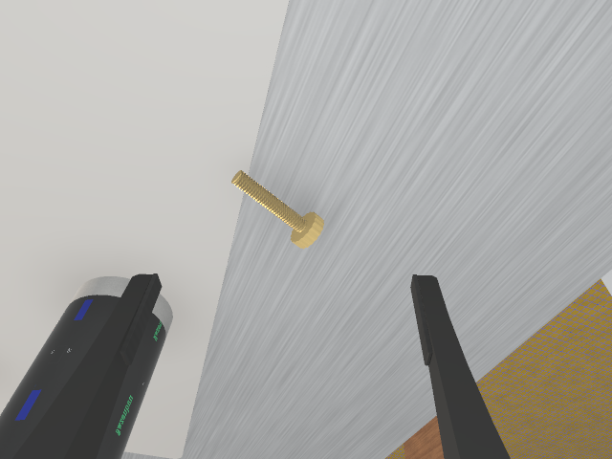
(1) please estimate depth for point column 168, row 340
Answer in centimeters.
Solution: 31.4 centimeters from the camera.
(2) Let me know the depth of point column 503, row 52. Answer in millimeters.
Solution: That's 178 millimeters.
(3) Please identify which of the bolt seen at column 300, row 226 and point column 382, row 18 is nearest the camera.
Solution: Point column 382, row 18 sits closer.
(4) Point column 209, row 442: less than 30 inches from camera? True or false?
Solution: True.
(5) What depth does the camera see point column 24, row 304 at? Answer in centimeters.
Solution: 29.8 centimeters or so.
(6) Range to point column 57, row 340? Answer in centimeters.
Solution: Approximately 24.2 centimeters.
